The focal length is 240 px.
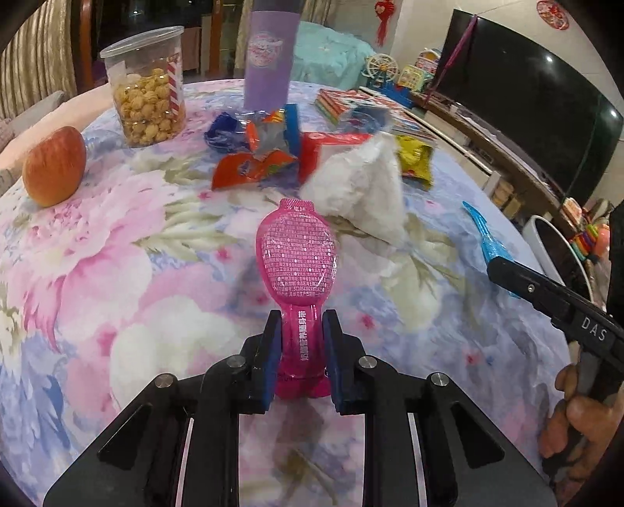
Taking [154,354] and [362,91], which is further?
[362,91]

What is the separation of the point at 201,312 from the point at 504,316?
23.1cm

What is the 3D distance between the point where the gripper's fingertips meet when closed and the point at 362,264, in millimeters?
57

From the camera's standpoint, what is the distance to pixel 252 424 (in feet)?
0.301

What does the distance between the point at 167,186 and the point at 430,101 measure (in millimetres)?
1516

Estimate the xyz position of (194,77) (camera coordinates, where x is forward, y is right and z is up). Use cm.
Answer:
(211.5, -129.9, 218.6)

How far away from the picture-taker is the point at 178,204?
0.552ft

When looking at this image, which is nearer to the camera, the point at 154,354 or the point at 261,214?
the point at 154,354

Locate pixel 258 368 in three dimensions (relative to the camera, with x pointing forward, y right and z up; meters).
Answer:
(0.077, -0.015, -0.039)

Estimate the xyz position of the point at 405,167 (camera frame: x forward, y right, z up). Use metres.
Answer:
(0.232, 0.113, 0.097)

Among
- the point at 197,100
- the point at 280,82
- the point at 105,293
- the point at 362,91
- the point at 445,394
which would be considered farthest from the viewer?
the point at 362,91

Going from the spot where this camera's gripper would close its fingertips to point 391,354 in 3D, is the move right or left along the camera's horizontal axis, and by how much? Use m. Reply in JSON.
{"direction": "right", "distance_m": 0.051}

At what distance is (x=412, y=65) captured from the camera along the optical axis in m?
1.212

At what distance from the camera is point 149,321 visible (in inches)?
4.40

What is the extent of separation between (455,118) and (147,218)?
4.739 ft

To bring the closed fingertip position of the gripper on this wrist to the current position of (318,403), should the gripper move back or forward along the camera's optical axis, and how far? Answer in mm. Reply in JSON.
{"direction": "back", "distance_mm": 28}

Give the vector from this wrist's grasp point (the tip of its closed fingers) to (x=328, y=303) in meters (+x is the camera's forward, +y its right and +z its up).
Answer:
(0.005, 0.016, 0.008)

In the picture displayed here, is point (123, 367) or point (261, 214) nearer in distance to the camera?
point (123, 367)

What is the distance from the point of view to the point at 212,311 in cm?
12.3

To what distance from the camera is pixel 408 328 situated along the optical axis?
13.2 cm

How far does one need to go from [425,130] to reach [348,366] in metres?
0.396

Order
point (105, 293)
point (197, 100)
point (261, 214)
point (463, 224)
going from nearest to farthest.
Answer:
point (105, 293)
point (261, 214)
point (463, 224)
point (197, 100)

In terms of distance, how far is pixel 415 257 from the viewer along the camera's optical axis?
0.551 ft

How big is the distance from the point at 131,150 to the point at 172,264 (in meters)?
0.204

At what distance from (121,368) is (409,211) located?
9.74 inches

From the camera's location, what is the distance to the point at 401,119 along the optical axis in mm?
322

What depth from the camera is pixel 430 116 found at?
109.0 centimetres
